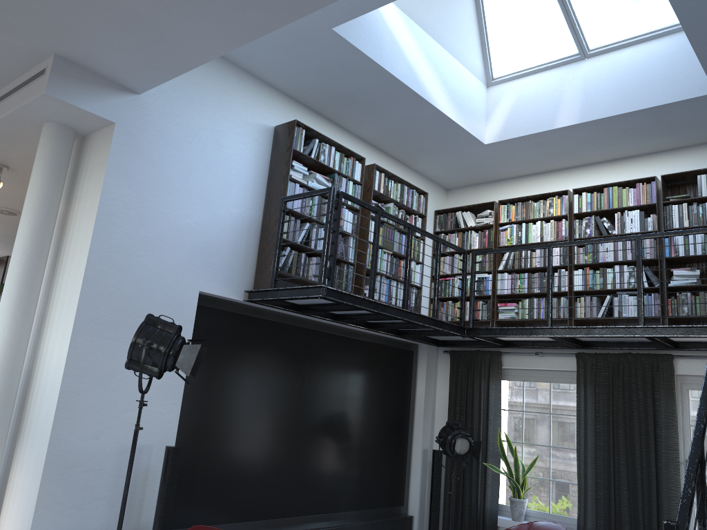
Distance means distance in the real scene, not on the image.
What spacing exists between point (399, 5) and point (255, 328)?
3.27 metres

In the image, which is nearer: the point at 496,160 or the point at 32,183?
the point at 32,183

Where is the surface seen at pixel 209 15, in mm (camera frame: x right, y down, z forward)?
(-874, -1366, 3712)

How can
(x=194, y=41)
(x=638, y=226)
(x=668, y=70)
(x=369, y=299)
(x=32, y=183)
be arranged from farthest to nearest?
(x=638, y=226)
(x=668, y=70)
(x=369, y=299)
(x=32, y=183)
(x=194, y=41)

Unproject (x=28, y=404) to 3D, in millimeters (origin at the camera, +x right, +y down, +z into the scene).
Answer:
(-2315, 1171, 4360)

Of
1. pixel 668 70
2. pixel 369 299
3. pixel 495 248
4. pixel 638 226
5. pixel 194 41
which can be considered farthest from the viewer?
pixel 495 248

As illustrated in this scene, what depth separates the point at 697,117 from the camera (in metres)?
5.75

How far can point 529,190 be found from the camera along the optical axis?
7412mm

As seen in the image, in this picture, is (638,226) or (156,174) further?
(638,226)

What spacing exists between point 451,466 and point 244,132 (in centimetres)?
442

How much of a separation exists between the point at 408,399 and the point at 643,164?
3.73m

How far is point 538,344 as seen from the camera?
679 centimetres

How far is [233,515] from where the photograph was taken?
5.22 m

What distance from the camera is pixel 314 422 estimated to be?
606 cm

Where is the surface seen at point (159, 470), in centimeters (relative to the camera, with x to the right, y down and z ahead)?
(-146, 174, 461)

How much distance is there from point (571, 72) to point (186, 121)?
12.7 ft

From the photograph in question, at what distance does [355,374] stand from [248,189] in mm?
2386

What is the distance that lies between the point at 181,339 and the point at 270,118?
2.64 m

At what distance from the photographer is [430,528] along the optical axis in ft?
22.5

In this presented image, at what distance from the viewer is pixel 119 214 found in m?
4.57

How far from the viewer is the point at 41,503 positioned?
3.96 meters

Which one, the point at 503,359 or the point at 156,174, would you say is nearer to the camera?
the point at 156,174

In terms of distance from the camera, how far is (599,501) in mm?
5917
